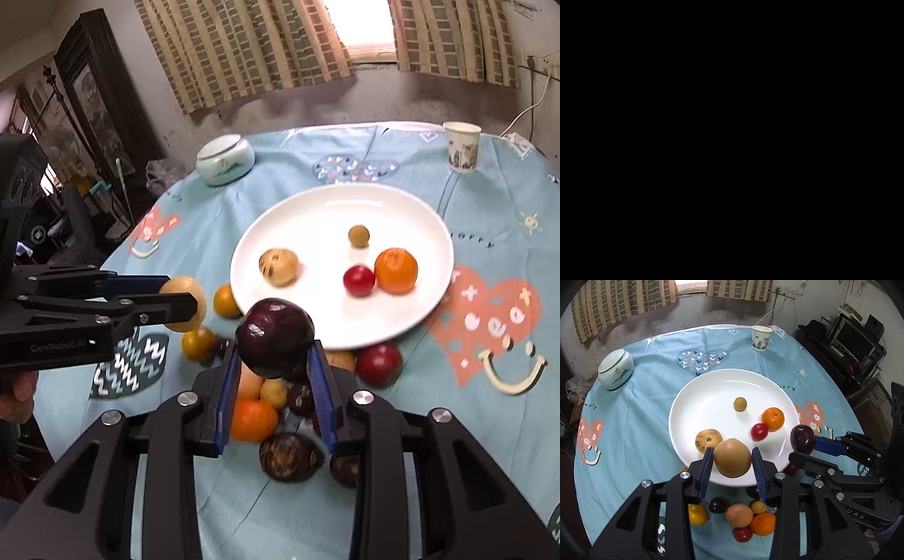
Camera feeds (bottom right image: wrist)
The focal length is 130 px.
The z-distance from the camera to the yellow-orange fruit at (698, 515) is 15.2 centimetres.
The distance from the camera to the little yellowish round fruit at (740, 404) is 26.5 centimetres.
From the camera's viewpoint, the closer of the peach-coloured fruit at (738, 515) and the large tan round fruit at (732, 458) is the large tan round fruit.
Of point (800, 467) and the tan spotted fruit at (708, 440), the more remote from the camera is the tan spotted fruit at (708, 440).
